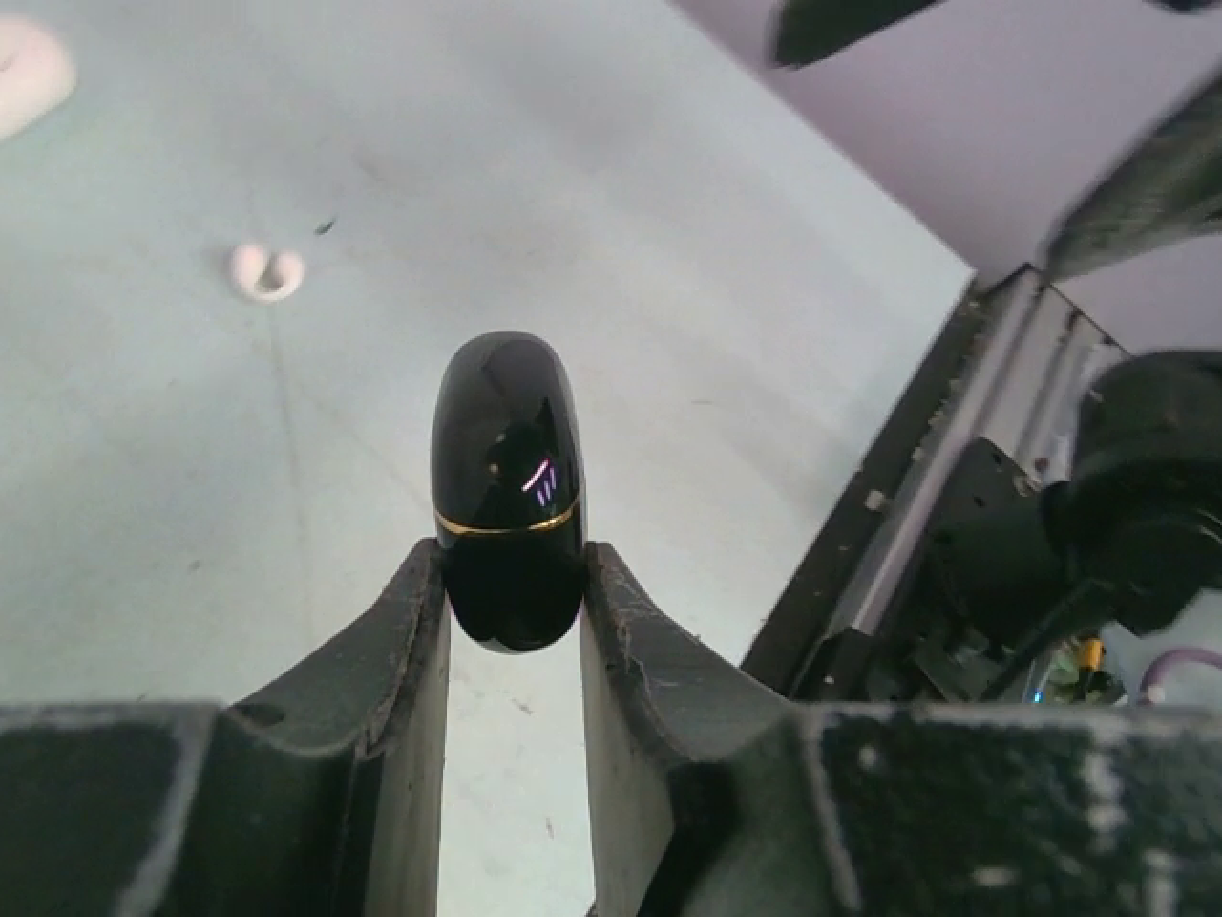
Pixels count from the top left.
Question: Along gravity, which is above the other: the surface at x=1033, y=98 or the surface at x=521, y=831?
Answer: the surface at x=1033, y=98

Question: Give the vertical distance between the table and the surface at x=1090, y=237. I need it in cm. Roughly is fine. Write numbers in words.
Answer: twenty-two centimetres

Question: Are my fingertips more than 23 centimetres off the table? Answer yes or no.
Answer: no

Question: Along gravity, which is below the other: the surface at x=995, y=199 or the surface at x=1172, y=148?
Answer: the surface at x=995, y=199

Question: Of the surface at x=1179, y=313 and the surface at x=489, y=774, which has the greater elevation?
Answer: the surface at x=1179, y=313

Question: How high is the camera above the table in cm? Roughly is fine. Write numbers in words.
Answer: twenty-seven centimetres

